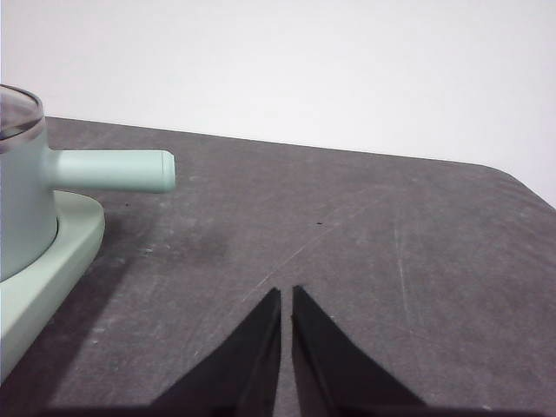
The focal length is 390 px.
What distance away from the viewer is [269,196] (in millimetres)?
522

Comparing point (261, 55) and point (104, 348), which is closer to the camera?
point (104, 348)

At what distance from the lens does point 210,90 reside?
68.9 cm

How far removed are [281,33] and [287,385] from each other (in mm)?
557

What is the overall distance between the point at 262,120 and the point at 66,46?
0.346m

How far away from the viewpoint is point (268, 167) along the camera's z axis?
615 millimetres

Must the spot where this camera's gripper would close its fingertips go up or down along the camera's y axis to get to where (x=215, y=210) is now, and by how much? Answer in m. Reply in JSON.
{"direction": "up", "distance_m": 0.025}

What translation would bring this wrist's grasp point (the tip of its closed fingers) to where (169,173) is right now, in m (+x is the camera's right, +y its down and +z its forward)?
(-0.084, -0.054, 0.160)

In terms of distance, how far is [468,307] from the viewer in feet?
1.198

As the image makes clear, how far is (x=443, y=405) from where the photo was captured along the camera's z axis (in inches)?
10.54

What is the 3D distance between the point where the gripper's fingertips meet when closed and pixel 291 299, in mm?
226

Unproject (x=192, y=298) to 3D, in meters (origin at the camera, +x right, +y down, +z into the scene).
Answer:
(-0.078, 0.077, 0.329)

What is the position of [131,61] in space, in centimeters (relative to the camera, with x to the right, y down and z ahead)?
(-25.9, -24.7, 66.5)

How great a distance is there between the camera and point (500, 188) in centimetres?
65.5

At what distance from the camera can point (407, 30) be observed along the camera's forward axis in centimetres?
64.3

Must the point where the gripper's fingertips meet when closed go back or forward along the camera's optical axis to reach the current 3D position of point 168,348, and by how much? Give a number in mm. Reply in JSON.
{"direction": "forward", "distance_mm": 158}

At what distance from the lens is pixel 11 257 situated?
243 millimetres

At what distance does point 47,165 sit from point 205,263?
0.163 meters

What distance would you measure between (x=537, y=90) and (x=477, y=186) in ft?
0.689

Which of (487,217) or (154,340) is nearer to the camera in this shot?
(154,340)

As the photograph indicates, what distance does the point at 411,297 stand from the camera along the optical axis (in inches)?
14.44

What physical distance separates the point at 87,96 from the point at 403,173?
1.857ft

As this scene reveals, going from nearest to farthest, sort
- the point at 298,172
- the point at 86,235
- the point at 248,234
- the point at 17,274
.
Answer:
the point at 17,274 < the point at 86,235 < the point at 248,234 < the point at 298,172

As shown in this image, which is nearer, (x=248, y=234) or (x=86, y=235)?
(x=86, y=235)

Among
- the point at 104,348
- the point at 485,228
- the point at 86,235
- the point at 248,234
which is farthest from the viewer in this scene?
the point at 485,228

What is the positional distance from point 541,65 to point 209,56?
563mm

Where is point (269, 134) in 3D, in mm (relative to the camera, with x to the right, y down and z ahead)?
(-28, -135, 724)
